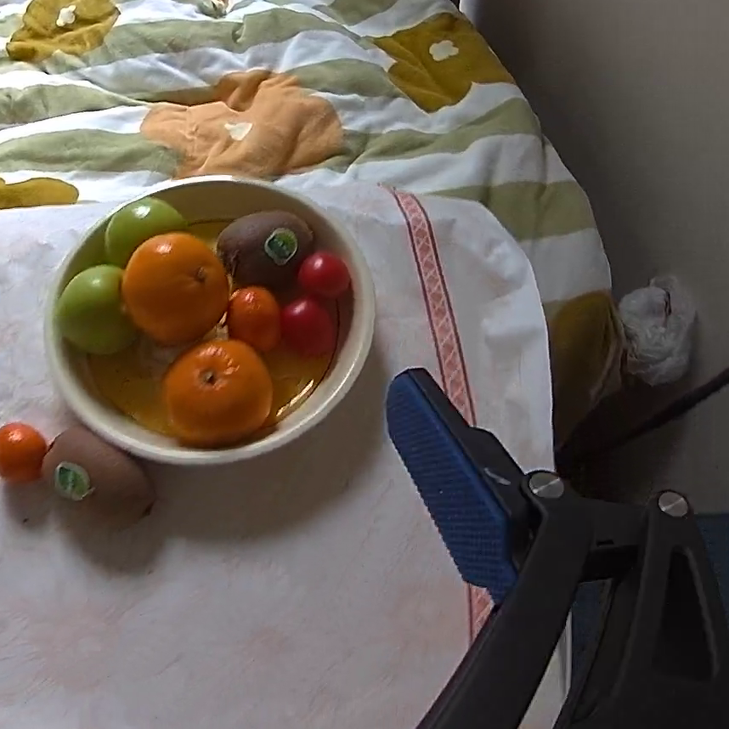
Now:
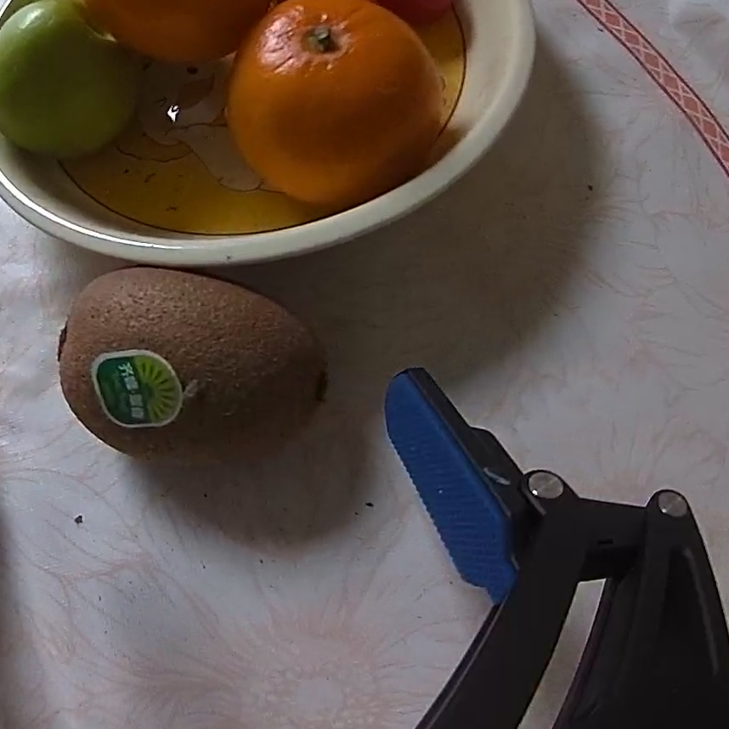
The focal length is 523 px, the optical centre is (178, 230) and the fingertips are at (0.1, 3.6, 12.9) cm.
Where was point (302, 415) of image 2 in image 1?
[134, 518]
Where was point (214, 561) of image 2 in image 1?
[75, 565]
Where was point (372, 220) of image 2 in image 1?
[195, 461]
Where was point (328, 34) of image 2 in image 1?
[212, 376]
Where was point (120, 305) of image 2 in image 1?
[80, 446]
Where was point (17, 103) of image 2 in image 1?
[71, 323]
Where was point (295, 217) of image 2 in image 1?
[174, 438]
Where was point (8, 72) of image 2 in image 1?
[72, 306]
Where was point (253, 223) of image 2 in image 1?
[160, 429]
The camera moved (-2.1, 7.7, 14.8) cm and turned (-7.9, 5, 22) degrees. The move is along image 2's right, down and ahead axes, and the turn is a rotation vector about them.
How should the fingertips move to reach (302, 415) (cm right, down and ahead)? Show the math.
Match in image 1: (134, 518)
Lens distortion: too large to triangulate
Depth ≈ 11.2 cm
Right of the camera ≈ 2.8 cm
Down from the camera ≈ 4.2 cm
Offset = (right, down, depth) − fingertips = (2.8, 4.2, 11.2) − (0.1, 3.6, 12.9) = (2.7, 0.6, -1.7) cm
Between the fingers? maybe
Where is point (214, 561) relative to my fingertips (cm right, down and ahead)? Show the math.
Match in image 1: (75, 565)
Lens distortion: too large to triangulate
Depth ≈ 11.8 cm
Right of the camera ≈ 0.9 cm
Down from the camera ≈ 8.8 cm
Offset = (right, down, depth) − fingertips = (0.9, 8.8, 11.8) − (0.1, 3.6, 12.9) = (0.8, 5.2, -1.1) cm
Between the fingers? no
